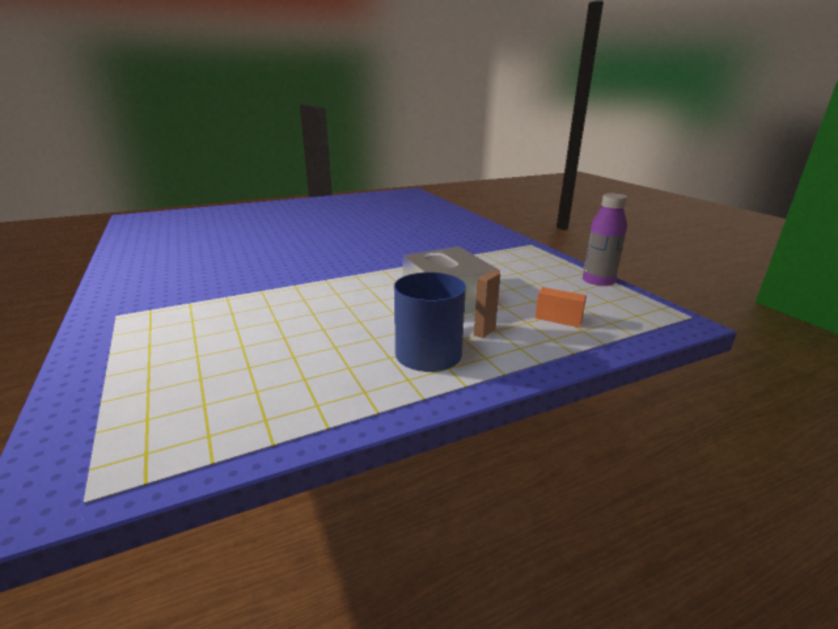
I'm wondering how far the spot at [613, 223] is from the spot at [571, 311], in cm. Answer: 16.3 cm.
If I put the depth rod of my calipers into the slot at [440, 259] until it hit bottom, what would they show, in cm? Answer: 0.4 cm.
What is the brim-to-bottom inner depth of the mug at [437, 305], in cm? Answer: 7.1 cm.
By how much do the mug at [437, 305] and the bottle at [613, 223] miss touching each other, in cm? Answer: 25.0 cm.
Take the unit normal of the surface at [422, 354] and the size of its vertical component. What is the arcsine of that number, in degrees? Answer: 0 degrees.
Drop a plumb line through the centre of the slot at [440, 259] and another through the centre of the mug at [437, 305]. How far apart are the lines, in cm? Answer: 14.7 cm.
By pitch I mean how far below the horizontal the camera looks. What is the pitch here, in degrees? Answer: 27 degrees.
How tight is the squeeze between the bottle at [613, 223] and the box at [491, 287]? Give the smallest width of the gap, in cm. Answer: 21.0 cm.
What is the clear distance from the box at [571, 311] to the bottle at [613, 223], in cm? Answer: 12.4 cm.
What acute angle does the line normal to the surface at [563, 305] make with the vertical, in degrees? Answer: 90 degrees.
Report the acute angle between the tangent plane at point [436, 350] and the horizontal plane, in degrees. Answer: 90 degrees.
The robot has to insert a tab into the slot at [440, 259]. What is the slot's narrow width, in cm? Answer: 3.0 cm.
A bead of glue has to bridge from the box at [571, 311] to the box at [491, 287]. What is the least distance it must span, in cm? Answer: 6.0 cm.
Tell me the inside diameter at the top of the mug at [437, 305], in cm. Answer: 6.9 cm.
